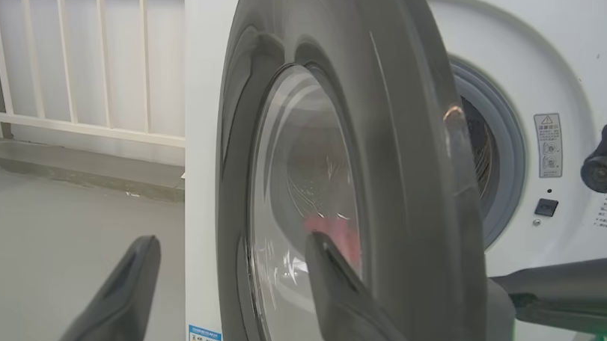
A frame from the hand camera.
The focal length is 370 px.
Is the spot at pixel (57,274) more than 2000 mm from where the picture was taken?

no

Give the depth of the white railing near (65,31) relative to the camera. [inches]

roughly 55.3 in

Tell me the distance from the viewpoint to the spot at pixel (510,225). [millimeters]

roughly 529 mm

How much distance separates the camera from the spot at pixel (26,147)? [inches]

roughly 66.9 in

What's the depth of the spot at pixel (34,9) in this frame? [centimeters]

roughly 139.6 cm

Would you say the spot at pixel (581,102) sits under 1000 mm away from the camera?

yes

